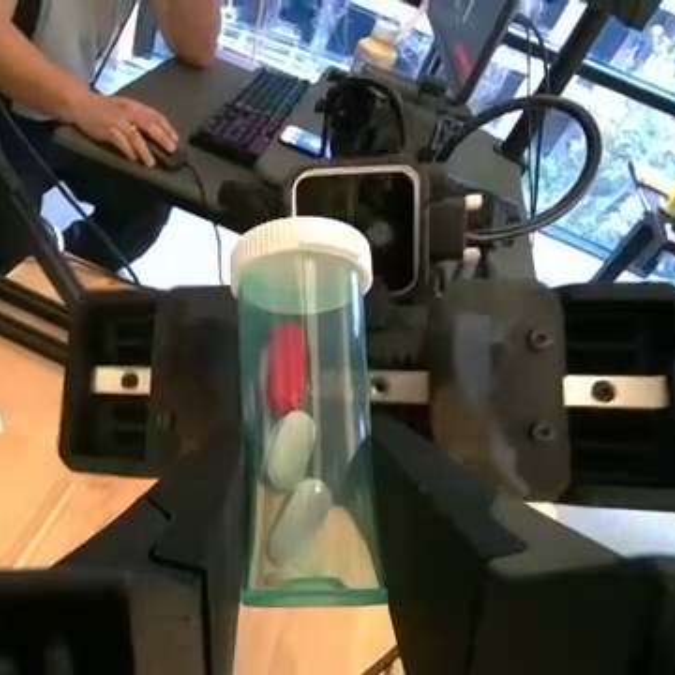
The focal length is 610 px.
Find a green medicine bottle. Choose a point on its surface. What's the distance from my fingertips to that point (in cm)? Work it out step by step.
Where the fingertips would meet: at (309, 443), depth ~ 10.9 cm
Green medicine bottle: at (302, 255), depth ~ 10.5 cm
Forward = object depth - fingertip depth = 10.5 - 10.9 = -0.4 cm
Right of the fingertips ~ -0.2 cm
Down from the fingertips ~ -3.3 cm
Distance = sqrt(forward**2 + right**2 + down**2) = sqrt((-0.4)**2 + (-0.2)**2 + (-3.3)**2) = 3.3 cm
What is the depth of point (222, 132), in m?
1.038
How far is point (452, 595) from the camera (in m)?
0.067
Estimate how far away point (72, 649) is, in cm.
3.7
